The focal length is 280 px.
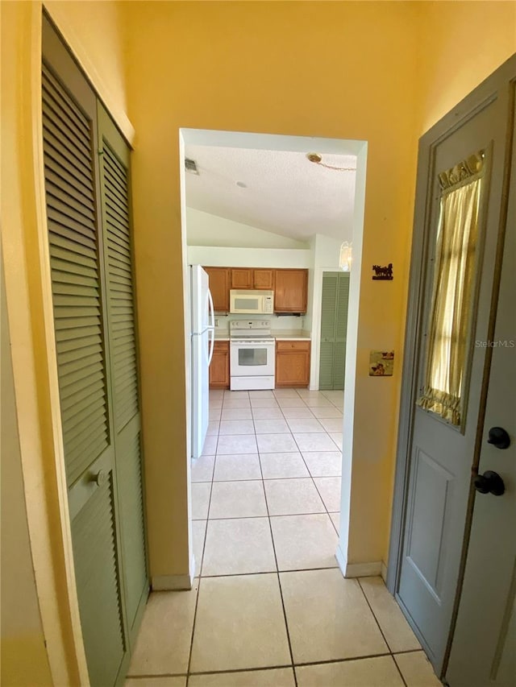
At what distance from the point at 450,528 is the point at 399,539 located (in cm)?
41

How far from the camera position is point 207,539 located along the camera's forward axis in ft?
5.84

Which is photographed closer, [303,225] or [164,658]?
[164,658]

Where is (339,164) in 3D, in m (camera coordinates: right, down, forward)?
(0.66, -1.46, 2.31)

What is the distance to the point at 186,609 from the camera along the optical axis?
1.37 m

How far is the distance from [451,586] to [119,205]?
75.1 inches

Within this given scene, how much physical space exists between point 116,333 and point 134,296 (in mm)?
255

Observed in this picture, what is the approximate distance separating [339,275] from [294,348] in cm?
141

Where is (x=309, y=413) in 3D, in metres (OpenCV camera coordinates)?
(0.70, 0.96, 3.87)

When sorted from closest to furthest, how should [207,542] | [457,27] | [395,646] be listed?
[457,27]
[395,646]
[207,542]

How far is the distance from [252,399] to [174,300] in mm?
3347

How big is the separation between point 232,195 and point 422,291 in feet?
10.4

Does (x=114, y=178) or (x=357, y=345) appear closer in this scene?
(x=114, y=178)

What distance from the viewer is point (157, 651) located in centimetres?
119

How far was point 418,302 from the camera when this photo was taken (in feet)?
4.07

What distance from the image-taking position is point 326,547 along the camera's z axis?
1.72 metres

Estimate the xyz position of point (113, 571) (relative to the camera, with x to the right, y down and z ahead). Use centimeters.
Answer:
(-51, 80, 100)

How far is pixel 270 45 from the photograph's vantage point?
117cm

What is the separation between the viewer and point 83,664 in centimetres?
67

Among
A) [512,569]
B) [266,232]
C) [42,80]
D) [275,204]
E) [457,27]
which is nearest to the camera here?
[42,80]

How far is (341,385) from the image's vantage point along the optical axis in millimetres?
4898

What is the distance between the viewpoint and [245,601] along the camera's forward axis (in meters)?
1.40

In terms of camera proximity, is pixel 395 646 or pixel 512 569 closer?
pixel 512 569
